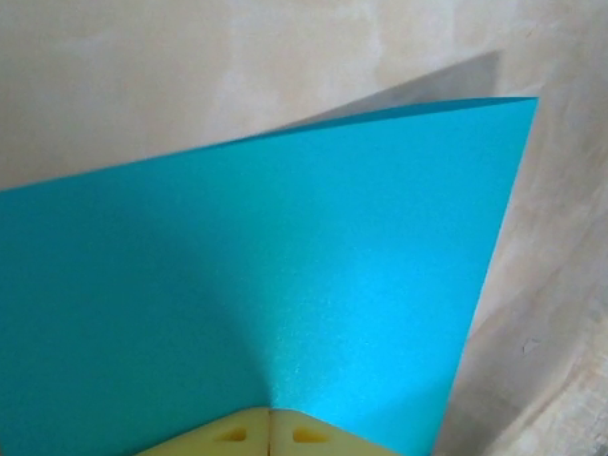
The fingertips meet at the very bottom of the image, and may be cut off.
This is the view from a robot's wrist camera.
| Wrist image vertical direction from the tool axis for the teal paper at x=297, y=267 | up |
